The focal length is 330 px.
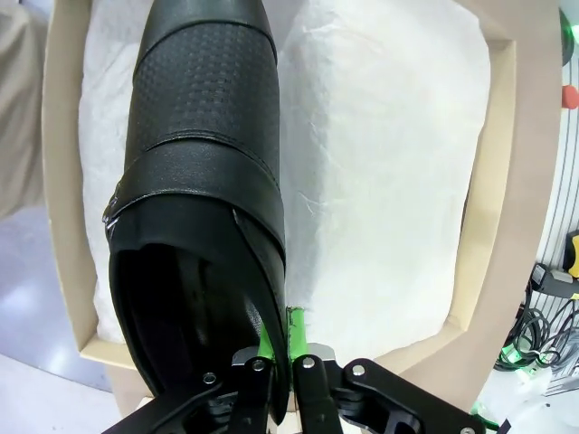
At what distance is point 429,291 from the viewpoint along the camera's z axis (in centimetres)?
32.2

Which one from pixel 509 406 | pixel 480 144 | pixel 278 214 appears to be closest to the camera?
pixel 278 214

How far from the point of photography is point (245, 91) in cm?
11.7

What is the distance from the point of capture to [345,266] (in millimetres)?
235

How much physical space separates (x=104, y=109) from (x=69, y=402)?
2.463m

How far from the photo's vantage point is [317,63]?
0.604ft

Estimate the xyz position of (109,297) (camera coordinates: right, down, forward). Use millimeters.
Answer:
(-164, 66, 267)

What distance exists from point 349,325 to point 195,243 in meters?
0.199

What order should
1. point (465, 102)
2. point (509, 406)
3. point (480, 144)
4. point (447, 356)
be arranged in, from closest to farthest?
point (465, 102) → point (480, 144) → point (447, 356) → point (509, 406)

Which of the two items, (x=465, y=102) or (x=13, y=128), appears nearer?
(x=465, y=102)

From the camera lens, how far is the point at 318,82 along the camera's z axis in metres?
0.188

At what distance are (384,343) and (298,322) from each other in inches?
8.27

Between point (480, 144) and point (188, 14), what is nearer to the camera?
point (188, 14)

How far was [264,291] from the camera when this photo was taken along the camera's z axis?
10.0 centimetres

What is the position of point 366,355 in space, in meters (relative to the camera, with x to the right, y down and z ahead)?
(0.074, 0.123, 0.289)

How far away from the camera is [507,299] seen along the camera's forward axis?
380 mm

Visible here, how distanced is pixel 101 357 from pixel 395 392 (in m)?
0.282

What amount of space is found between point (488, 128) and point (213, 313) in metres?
0.322

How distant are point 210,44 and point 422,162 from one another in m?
0.201

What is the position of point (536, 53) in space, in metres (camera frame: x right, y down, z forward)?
(0.305, -0.211, 0.279)

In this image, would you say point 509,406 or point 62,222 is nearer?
point 62,222

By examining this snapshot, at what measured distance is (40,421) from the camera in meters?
1.640

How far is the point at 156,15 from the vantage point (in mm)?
125
